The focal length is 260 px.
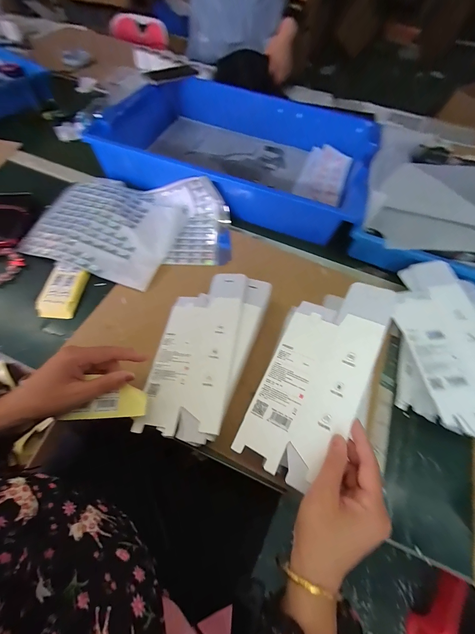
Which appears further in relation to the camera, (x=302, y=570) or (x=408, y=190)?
(x=408, y=190)

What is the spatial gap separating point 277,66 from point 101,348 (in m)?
1.09

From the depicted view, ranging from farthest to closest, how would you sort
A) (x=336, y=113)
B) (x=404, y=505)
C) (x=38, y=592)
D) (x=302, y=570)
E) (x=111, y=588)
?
(x=336, y=113) > (x=404, y=505) > (x=302, y=570) > (x=111, y=588) > (x=38, y=592)

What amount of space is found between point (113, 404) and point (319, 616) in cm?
29.5

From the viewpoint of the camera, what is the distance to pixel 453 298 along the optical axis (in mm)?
451

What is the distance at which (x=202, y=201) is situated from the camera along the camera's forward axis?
0.61 metres

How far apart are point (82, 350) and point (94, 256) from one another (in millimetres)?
272

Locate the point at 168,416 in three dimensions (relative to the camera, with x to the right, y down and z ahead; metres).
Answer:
(-0.094, 0.136, 0.357)

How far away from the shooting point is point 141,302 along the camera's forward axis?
0.50m

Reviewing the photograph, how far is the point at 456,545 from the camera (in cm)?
34.7

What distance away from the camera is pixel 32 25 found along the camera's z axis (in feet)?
4.16

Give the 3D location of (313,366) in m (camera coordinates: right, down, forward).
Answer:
(0.101, 0.066, 0.350)

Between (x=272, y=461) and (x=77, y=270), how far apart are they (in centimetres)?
48.1

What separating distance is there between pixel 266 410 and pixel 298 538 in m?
0.13

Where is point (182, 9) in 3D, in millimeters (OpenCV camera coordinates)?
(-389, -2167, 1848)

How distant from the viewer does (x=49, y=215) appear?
1.889 ft

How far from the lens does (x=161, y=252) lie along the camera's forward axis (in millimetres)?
548

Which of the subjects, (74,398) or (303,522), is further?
(74,398)

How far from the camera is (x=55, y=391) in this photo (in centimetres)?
30.0

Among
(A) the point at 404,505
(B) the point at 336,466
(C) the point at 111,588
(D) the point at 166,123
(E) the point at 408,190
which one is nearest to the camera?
(C) the point at 111,588

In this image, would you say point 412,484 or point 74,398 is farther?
point 412,484

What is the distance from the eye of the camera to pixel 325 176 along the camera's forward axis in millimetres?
732

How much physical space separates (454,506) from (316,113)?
92.5cm
